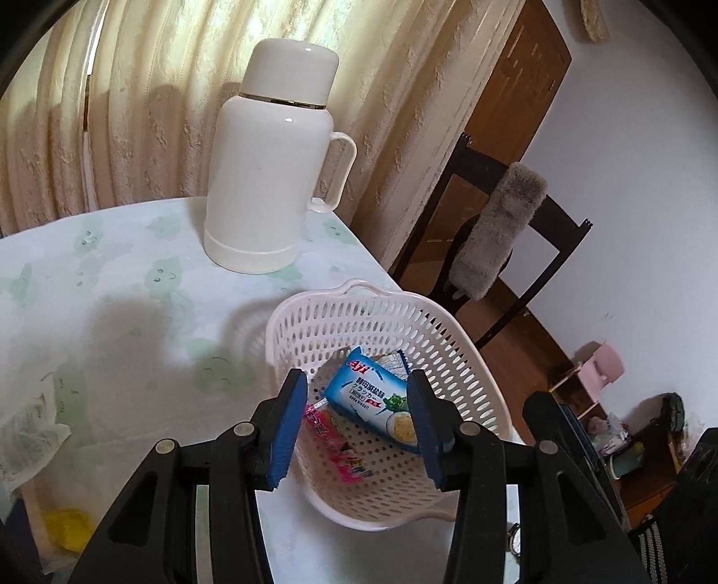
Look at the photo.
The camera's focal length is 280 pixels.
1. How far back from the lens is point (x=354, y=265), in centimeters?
About 36.5 centimetres.
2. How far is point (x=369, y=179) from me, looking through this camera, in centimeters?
About 105.0 centimetres.
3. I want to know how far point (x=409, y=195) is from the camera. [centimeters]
About 105.1 centimetres.
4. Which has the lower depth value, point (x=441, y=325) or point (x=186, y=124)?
Point (x=441, y=325).
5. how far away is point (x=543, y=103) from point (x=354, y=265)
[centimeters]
About 205.1 centimetres.
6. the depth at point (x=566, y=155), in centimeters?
About 130.9 centimetres.
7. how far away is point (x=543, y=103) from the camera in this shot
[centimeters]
About 119.7 centimetres.
